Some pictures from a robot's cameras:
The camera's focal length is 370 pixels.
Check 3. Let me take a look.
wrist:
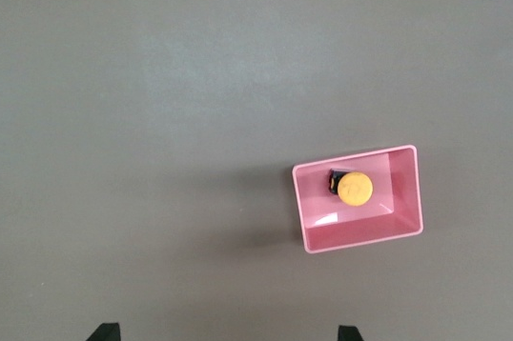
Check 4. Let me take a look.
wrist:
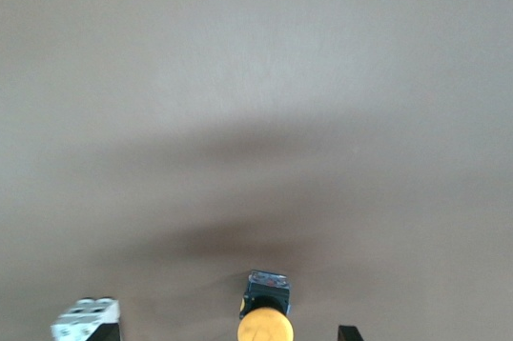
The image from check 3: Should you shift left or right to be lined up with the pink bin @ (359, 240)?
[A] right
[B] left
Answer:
[A] right
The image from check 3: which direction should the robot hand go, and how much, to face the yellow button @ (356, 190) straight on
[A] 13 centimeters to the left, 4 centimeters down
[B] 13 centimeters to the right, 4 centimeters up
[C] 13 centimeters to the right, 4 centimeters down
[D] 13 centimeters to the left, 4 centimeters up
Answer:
[B] 13 centimeters to the right, 4 centimeters up
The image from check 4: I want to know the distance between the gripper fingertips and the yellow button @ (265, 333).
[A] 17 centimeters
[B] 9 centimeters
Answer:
[B] 9 centimeters
